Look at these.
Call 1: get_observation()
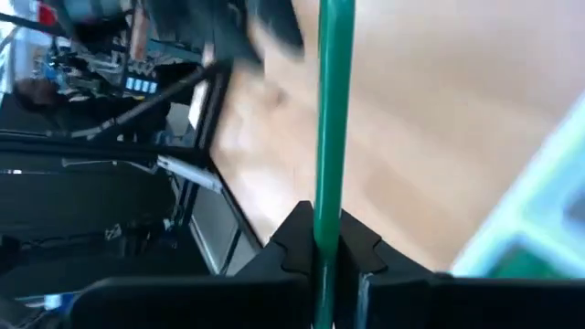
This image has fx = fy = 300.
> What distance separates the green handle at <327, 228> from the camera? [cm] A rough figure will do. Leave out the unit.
7
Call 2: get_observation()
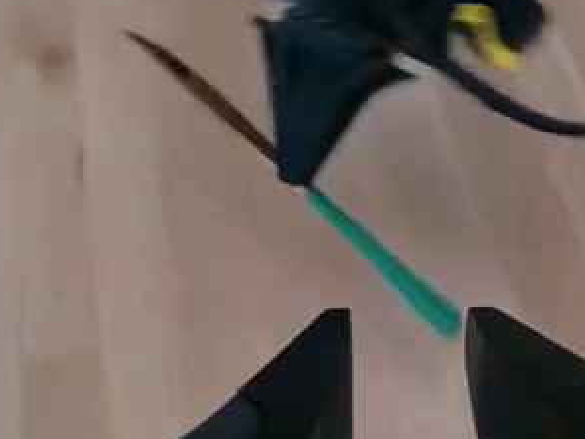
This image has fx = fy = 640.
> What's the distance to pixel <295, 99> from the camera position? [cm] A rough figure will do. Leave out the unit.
30
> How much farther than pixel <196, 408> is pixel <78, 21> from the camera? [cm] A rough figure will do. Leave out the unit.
13
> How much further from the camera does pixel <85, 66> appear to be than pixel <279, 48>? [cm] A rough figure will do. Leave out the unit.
17
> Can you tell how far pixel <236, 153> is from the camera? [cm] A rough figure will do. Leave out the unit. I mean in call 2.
42
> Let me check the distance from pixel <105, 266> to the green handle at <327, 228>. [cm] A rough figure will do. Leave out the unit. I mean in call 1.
80
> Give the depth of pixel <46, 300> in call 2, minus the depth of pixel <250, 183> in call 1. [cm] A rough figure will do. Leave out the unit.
-15
